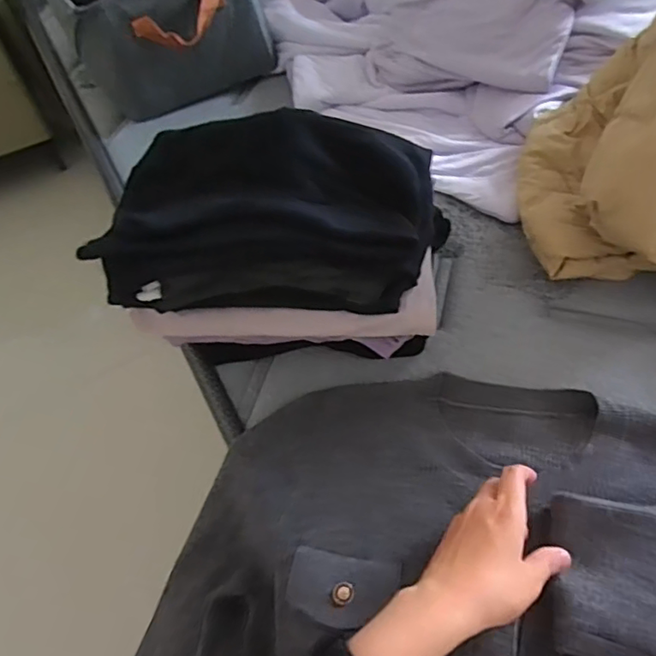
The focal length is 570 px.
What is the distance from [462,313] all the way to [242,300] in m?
0.241

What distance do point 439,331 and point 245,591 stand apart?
0.308 m

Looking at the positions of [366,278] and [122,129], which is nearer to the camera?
[366,278]

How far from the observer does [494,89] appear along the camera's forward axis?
0.826 meters

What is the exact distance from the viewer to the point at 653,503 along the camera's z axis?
443mm

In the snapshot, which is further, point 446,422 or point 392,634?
point 446,422

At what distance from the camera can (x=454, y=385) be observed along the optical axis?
0.535 meters

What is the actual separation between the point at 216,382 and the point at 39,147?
1.462 m

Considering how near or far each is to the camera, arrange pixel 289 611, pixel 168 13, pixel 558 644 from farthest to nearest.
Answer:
pixel 168 13 > pixel 289 611 > pixel 558 644

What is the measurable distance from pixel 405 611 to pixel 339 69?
83.4 centimetres

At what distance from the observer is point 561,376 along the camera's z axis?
0.535 meters

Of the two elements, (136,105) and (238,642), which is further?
(136,105)

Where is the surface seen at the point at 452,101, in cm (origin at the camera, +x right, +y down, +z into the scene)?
(19.6, -35.3, 85.9)

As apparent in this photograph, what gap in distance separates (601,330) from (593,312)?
2.4cm

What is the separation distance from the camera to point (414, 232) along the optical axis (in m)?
0.483

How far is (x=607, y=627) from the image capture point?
36.8 cm

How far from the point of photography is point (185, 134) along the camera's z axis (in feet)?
1.951

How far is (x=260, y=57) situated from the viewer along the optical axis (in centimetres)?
98.5

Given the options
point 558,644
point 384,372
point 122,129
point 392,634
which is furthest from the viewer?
point 122,129

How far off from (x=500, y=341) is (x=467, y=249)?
0.473 ft

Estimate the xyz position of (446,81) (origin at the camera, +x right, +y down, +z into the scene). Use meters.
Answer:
(0.186, -0.383, 0.857)

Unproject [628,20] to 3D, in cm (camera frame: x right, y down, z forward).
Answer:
(43.1, -44.2, 76.3)

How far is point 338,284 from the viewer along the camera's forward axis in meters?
0.492
